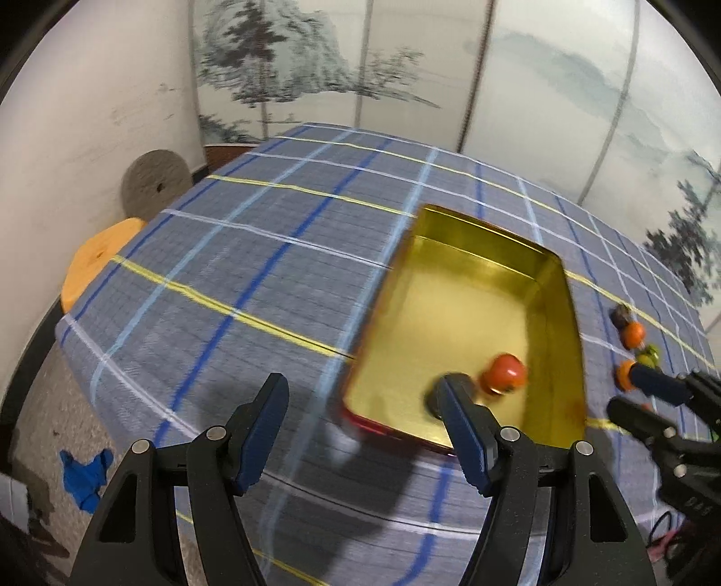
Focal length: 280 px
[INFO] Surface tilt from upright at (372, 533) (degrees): 90
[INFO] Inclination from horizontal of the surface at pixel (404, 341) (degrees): 2
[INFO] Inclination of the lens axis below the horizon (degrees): 49
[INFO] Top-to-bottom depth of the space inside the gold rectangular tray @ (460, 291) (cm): 4.5
